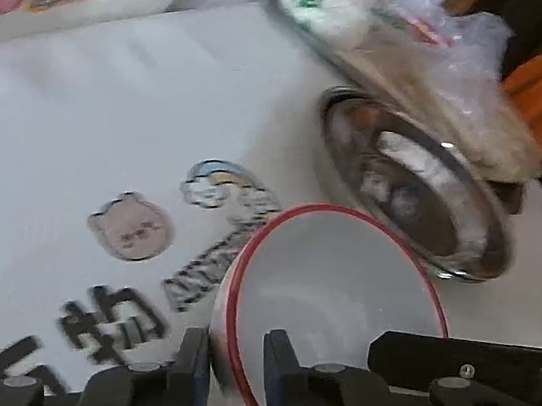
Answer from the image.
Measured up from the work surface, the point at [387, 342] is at 65 millimeters.
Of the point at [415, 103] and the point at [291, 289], the point at [291, 289] is higher.
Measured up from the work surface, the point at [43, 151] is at 0 millimeters.
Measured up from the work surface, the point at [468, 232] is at 17 millimeters.
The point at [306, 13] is 27 millimeters above the work surface.
